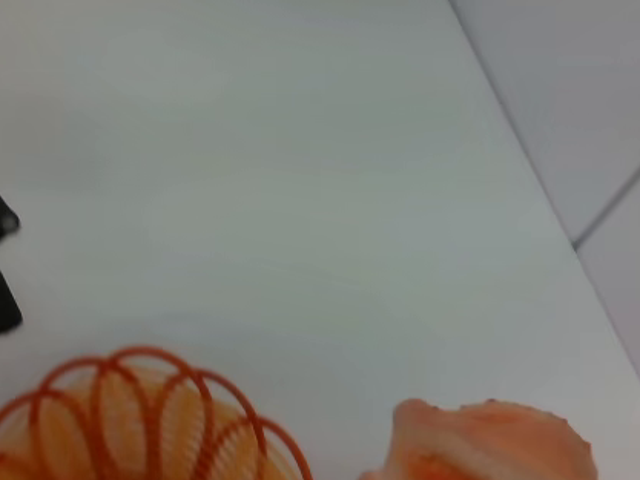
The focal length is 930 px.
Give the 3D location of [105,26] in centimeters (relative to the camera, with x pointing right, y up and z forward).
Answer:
(-11.9, 11.9, 51.0)

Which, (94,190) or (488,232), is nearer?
(94,190)

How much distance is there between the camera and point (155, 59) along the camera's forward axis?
19.96 inches

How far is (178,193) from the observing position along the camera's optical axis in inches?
17.91

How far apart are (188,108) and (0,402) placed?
7.58 inches

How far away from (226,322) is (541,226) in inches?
7.62

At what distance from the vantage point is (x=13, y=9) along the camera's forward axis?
498mm

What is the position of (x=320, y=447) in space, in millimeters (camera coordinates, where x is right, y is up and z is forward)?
(0, -88, 395)

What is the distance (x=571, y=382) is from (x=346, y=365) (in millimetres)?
114

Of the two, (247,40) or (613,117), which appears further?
(247,40)

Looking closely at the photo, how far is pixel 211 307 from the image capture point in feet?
1.382

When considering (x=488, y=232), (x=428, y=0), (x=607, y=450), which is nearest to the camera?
(x=607, y=450)

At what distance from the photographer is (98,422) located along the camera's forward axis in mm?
343

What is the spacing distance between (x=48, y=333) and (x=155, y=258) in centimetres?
6.3

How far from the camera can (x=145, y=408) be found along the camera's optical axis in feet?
1.147

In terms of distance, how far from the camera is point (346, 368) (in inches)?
16.64

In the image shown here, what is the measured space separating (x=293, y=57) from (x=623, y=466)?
0.918ft

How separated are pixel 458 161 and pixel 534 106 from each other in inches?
2.18

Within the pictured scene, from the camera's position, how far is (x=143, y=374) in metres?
0.348

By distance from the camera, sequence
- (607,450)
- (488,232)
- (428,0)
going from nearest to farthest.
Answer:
(607,450) → (488,232) → (428,0)

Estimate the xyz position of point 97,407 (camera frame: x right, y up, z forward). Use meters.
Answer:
(-0.083, -0.062, 0.343)

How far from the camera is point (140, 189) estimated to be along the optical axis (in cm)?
45.0

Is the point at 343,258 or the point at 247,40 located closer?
the point at 343,258
